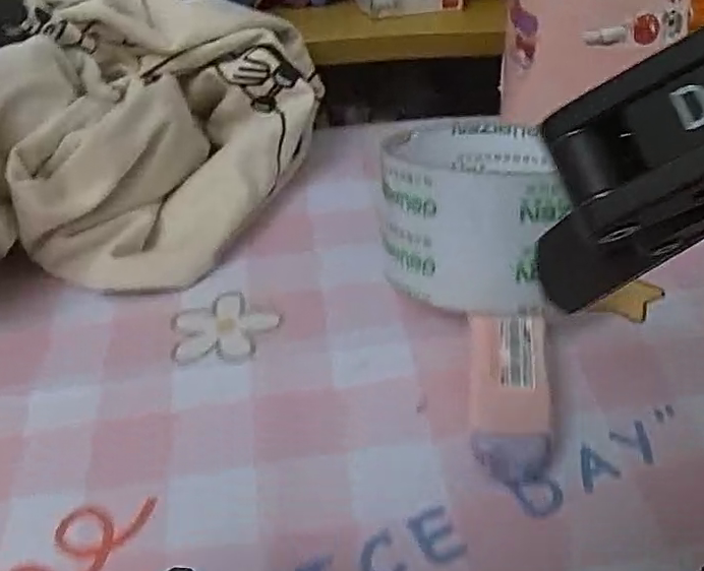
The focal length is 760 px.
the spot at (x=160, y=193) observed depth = 0.307 m
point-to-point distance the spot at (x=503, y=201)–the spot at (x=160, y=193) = 0.152 m
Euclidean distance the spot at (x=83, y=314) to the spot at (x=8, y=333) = 0.032 m
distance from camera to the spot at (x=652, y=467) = 0.202 m
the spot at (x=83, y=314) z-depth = 0.282 m
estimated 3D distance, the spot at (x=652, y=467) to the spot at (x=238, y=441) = 0.123 m
